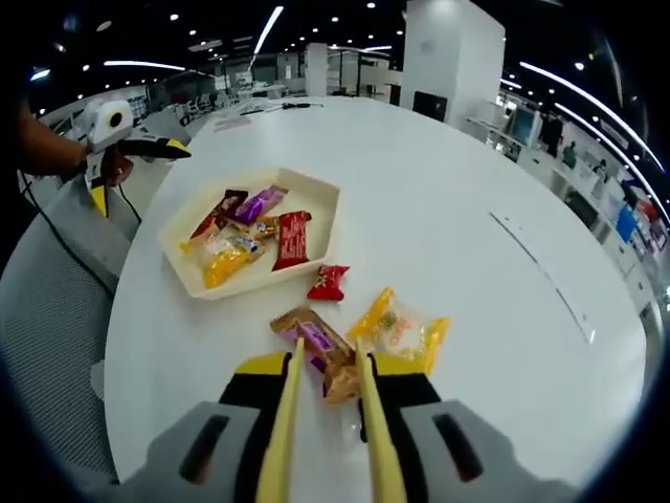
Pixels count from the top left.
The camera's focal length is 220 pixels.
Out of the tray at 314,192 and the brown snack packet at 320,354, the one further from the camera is the tray.
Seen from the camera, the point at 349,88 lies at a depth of 5.15 m.
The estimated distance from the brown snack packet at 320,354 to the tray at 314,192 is 0.20 m.
